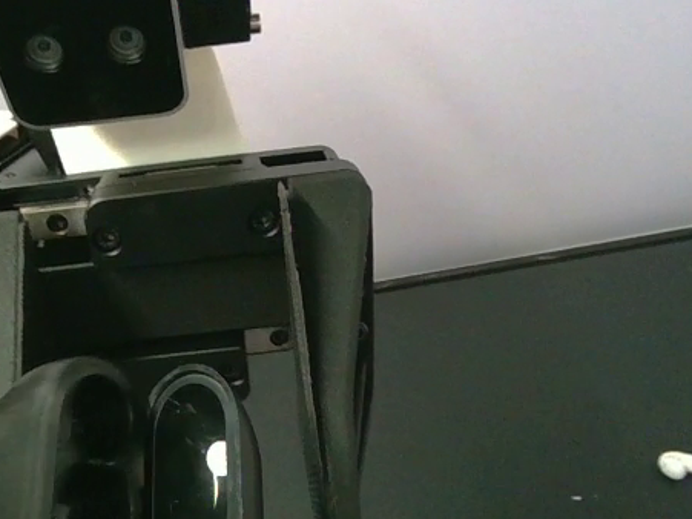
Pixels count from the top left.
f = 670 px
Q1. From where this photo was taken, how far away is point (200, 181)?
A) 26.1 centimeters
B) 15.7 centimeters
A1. B

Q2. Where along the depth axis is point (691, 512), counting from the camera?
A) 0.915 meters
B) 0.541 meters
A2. B

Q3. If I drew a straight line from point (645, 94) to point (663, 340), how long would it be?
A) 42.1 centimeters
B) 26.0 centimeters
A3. B

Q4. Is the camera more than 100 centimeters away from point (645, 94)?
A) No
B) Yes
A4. A

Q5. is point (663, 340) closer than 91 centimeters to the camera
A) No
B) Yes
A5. B

